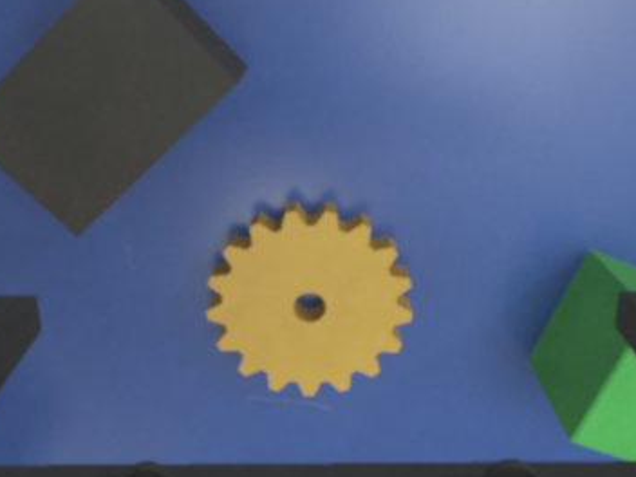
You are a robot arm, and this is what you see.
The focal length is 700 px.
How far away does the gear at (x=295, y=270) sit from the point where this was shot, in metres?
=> 0.177 m.
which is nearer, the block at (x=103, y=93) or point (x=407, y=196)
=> The block at (x=103, y=93).
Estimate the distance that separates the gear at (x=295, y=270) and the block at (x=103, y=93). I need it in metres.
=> 0.063 m.
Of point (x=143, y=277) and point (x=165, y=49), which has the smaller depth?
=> Point (x=165, y=49).
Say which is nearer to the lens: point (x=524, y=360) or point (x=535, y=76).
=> Point (x=535, y=76).
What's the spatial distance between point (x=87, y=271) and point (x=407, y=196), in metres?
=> 0.086 m.
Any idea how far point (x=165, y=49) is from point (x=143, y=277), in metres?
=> 0.068 m.
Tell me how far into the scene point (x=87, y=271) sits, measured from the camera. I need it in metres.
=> 0.186 m.
